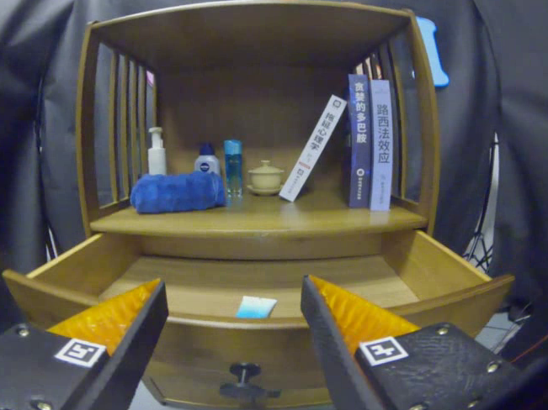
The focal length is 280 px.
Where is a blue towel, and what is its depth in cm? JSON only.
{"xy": [186, 191], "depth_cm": 48.1}
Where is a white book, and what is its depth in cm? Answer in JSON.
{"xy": [336, 105], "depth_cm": 49.6}
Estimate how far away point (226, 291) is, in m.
0.40
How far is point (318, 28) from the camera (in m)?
0.42
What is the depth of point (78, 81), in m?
0.36
